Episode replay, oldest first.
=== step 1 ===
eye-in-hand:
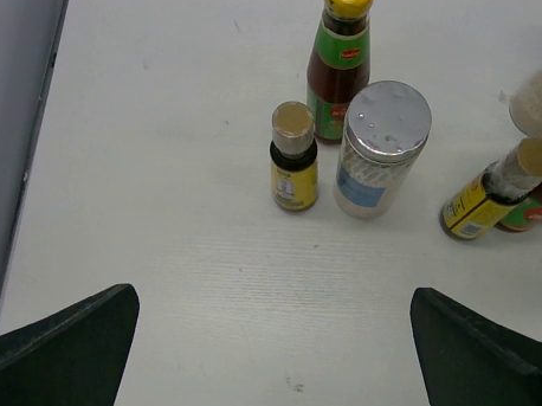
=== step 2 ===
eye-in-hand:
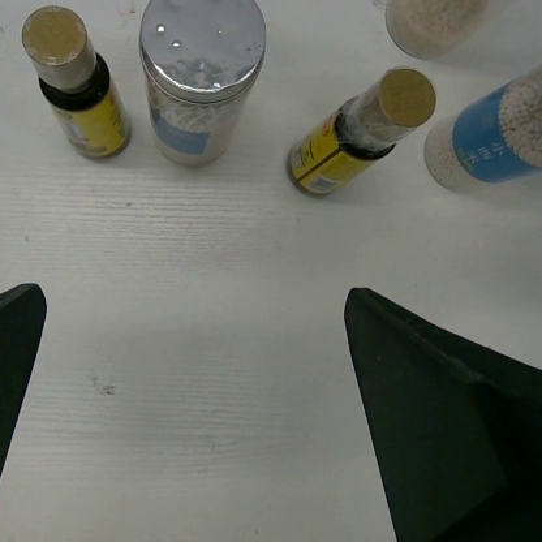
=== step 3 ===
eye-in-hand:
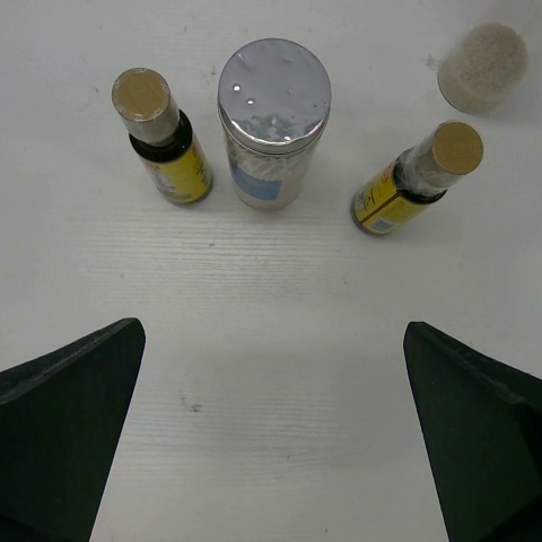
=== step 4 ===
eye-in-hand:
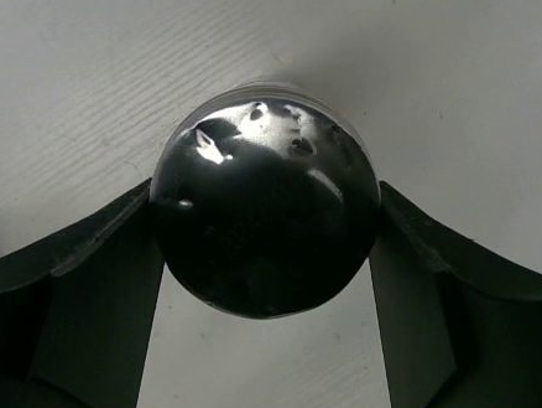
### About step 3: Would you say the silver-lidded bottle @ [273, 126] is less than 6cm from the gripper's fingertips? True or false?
false

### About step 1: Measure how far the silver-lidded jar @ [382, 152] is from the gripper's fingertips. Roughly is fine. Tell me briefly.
The distance separating the silver-lidded jar @ [382, 152] from the fingertips is 18cm.

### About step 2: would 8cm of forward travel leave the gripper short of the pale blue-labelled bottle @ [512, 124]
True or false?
true

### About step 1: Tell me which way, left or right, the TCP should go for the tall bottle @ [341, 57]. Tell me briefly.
To reach the tall bottle @ [341, 57], the hand has to go right.

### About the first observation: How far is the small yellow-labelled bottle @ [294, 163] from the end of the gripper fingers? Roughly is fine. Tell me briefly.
The small yellow-labelled bottle @ [294, 163] lies roughly 21cm from the fingertips.

